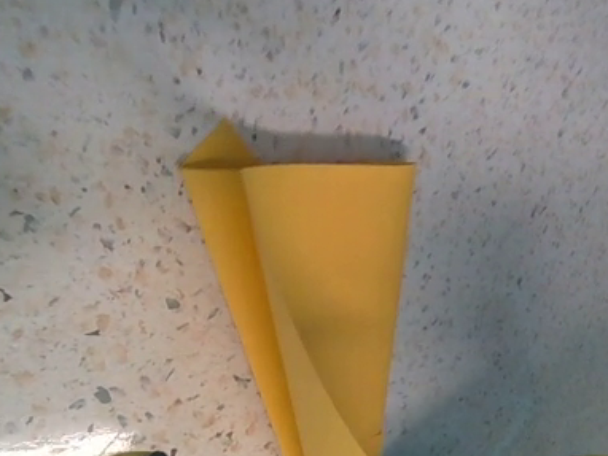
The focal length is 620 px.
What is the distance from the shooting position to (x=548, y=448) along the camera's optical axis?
0.339 meters

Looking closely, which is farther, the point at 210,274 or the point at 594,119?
the point at 594,119

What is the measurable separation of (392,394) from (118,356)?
11.2 centimetres

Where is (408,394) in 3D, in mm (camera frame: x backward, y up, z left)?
(-232, -64, -40)

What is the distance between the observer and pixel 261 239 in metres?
0.160

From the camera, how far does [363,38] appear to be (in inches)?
7.05

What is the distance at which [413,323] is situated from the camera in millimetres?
224

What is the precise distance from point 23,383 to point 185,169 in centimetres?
5.8

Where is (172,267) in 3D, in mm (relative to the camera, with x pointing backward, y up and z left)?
(-154, -10, 32)

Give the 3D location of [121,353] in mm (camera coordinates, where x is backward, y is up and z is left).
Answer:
(-149, -30, 43)

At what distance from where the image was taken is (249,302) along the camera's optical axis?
0.166m

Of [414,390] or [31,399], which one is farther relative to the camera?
[414,390]

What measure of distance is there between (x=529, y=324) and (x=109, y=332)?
21.1cm

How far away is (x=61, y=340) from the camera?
0.139 m

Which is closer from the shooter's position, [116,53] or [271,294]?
[116,53]

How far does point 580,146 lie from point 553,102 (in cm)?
3.9

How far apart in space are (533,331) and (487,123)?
11.8 centimetres

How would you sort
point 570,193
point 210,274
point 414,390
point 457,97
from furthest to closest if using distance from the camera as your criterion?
point 570,193 > point 414,390 > point 457,97 > point 210,274

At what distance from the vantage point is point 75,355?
142mm

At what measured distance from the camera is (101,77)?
5.24 inches

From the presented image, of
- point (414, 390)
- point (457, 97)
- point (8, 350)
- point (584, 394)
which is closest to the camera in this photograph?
point (8, 350)

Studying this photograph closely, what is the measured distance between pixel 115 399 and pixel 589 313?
278 mm

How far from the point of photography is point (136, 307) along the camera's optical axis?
149 millimetres
